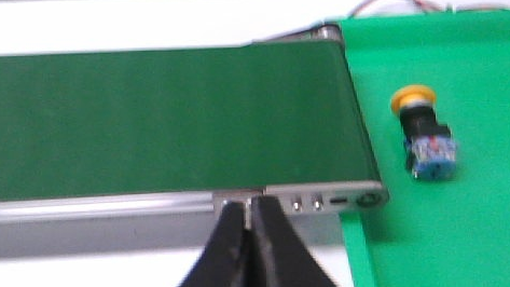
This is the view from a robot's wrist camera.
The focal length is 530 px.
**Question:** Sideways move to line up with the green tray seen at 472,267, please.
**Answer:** It's 15.2 cm to the right.

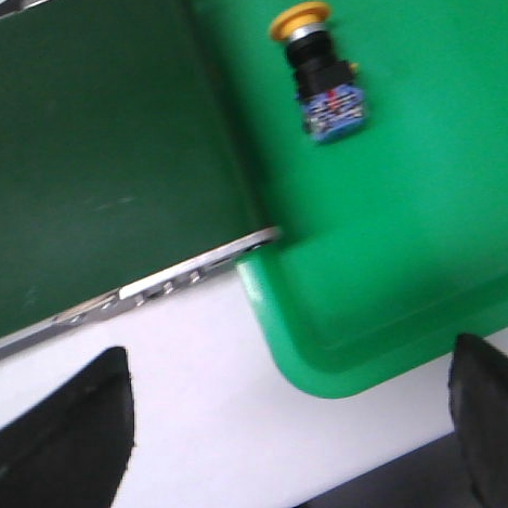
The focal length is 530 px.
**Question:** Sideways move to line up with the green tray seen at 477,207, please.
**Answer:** It's 11.2 cm to the right.

